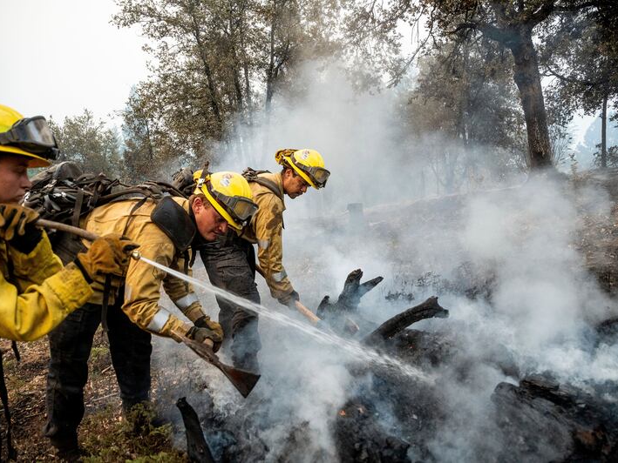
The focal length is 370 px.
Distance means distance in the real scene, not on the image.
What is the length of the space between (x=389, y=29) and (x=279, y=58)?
718 centimetres

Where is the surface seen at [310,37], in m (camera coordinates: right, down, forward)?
(0.06, -6.67, 12.66)

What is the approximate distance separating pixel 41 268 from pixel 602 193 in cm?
883

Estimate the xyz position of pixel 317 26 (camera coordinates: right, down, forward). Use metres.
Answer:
(0.27, -6.54, 11.72)

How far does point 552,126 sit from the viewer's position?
1836cm

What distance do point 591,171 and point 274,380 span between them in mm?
9939

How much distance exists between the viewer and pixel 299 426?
3003mm

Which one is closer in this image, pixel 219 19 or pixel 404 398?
pixel 404 398

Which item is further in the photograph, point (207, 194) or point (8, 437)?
point (207, 194)

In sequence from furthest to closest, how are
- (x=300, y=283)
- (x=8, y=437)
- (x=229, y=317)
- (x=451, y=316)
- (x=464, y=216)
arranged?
(x=464, y=216)
(x=300, y=283)
(x=451, y=316)
(x=229, y=317)
(x=8, y=437)

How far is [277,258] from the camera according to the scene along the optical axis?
381 cm

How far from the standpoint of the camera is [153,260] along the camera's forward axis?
99.9 inches

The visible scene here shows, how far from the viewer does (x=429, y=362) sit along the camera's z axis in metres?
3.52

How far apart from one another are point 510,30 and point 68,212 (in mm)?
9331

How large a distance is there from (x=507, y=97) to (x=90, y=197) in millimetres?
22547

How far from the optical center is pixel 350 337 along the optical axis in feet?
12.8

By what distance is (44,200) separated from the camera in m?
2.75

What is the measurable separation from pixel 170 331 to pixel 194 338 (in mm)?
207

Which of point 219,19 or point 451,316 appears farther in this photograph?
point 219,19

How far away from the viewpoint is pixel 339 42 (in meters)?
9.94

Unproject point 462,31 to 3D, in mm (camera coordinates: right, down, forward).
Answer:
(3811, -4972, 9201)

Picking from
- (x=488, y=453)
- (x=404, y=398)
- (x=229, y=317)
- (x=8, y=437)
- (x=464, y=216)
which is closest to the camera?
(x=8, y=437)

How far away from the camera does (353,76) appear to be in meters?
10.6
